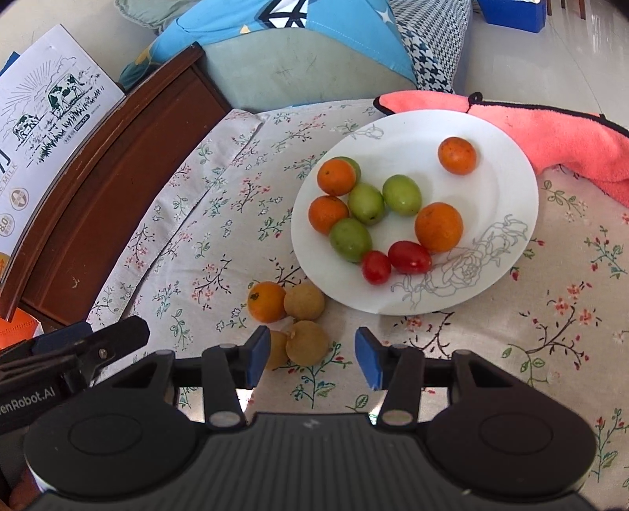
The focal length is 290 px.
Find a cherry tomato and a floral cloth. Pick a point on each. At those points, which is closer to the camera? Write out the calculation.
Cherry tomato: at (409, 258), depth ≈ 17.6 cm
Floral cloth: at (553, 322), depth ≈ 13.3 cm
Comparison: 13.3 < 17.6
Closer to the camera: floral cloth
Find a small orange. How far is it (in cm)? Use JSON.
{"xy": [437, 222], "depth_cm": 16.7}
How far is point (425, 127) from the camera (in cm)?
23.9
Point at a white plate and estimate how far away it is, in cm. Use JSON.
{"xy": [496, 203], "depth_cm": 17.4}
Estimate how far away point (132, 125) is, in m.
0.324
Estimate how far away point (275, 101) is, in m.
0.423
